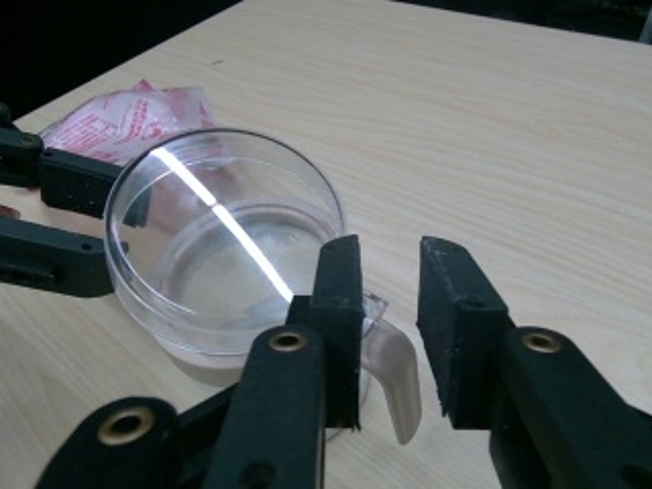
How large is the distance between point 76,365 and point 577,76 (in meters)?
0.451

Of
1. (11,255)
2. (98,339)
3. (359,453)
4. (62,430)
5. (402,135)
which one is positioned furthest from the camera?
(402,135)

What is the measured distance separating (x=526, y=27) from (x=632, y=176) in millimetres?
248

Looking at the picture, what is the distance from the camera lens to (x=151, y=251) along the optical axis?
159mm

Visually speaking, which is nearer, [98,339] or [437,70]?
[98,339]

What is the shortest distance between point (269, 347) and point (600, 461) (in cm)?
4.6

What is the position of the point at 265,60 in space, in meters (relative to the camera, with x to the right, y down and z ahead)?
(-0.065, -0.200, 0.483)

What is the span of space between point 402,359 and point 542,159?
0.799 feet

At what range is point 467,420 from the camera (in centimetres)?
7.9

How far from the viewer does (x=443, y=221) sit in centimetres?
29.2

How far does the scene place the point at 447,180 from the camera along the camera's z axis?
1.043ft

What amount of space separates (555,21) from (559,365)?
1.806 meters

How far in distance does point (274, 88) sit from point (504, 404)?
419 mm

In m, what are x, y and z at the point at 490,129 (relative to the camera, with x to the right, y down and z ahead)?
(0.133, -0.093, 0.351)

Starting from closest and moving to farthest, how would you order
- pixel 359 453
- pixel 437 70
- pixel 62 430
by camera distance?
1. pixel 359 453
2. pixel 62 430
3. pixel 437 70

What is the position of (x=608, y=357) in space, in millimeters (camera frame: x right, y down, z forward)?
(144, 58, 216)

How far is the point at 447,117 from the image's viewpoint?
0.369 meters

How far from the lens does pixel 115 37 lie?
0.668 meters

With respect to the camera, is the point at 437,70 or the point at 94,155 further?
the point at 437,70

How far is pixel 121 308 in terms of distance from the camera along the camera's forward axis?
0.287m

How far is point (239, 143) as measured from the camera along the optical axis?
169 millimetres

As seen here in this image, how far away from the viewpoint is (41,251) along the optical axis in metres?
0.142

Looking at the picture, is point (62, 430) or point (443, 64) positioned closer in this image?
point (62, 430)
